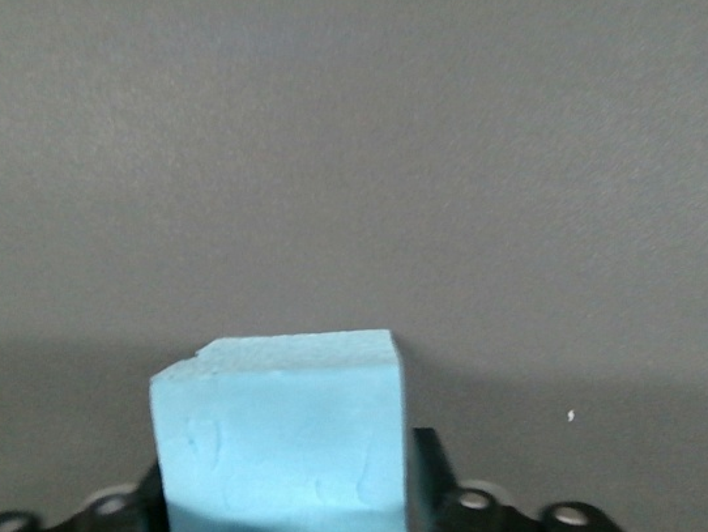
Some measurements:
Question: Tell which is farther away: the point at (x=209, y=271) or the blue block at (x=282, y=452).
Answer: the point at (x=209, y=271)

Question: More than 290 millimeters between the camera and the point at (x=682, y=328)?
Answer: no

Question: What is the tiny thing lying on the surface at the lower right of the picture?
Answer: It is a small white speck or scrap.

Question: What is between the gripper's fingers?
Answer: A light blue block

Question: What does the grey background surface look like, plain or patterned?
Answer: Plain, with a fine grain

